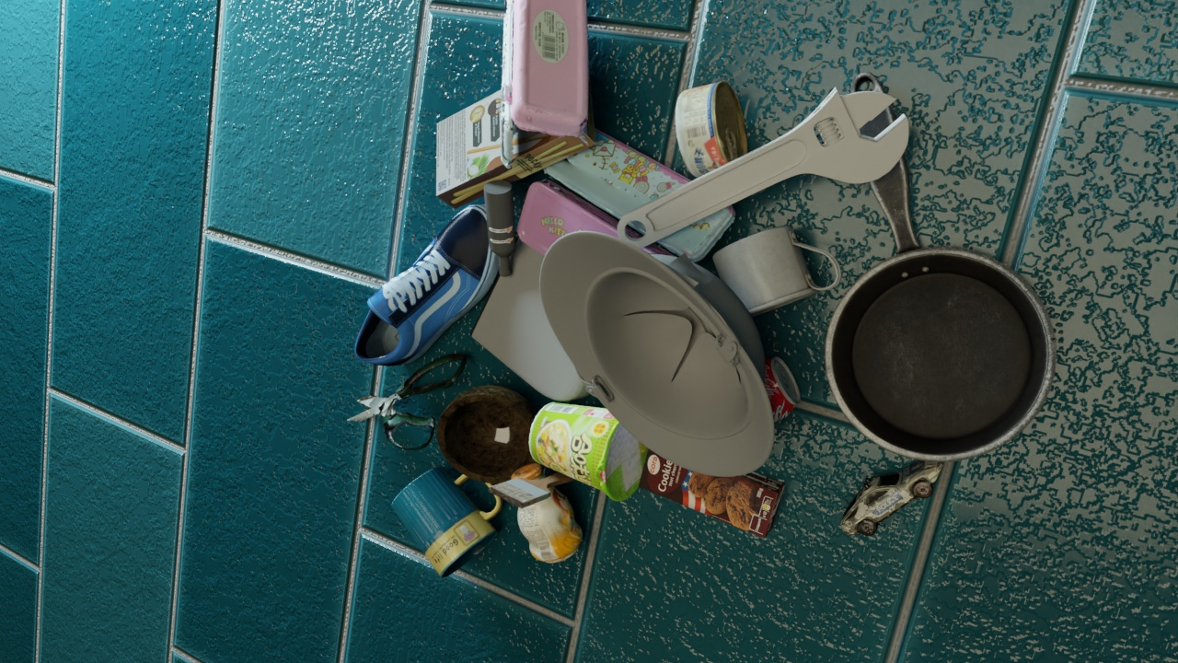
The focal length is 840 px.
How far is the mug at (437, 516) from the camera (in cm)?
101.2
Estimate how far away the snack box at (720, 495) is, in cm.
87.9
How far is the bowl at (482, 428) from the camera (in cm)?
96.8
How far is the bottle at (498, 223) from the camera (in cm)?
92.0
